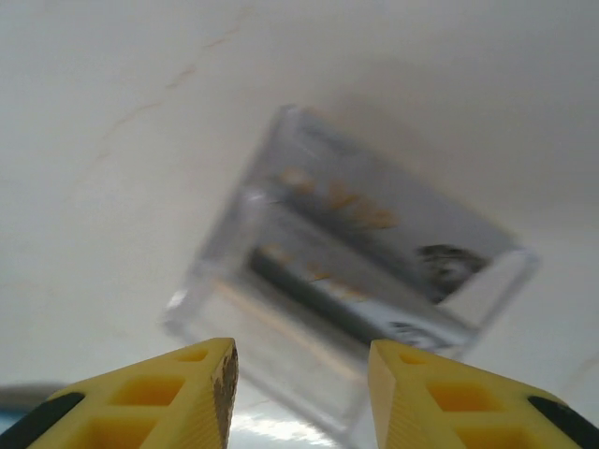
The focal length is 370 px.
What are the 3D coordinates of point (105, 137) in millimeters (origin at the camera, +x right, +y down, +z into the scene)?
(-105, -48, 198)

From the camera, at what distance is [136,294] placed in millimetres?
196

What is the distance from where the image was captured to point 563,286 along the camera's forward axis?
185mm

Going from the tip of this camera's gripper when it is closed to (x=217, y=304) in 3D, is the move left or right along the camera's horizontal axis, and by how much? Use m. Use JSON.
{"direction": "left", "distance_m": 0.044}

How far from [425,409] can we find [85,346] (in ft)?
0.645

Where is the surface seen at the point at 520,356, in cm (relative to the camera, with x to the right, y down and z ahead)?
(11.4, 6.7, 18.6)

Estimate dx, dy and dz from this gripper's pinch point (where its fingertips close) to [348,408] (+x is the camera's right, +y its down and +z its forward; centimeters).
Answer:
(2.5, 6.2, 9.5)

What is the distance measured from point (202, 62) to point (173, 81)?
19 millimetres

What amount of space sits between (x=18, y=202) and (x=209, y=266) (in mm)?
113

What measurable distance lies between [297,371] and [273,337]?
22 mm

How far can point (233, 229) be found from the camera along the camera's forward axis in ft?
0.637

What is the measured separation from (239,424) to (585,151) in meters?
0.228

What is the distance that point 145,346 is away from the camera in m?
0.196

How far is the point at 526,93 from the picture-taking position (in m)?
0.187

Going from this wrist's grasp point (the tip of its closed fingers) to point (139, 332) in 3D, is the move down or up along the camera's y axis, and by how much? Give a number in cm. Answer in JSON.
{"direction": "down", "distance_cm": 2.4}

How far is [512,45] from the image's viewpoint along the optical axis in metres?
0.188

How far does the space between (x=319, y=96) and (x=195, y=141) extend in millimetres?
70

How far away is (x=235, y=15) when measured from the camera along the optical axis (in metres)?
0.196

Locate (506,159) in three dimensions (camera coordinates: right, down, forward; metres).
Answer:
(0.107, -0.033, 0.188)

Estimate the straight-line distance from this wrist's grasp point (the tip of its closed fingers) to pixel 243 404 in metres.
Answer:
0.120

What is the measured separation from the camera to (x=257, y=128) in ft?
0.637

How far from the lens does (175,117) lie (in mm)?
197
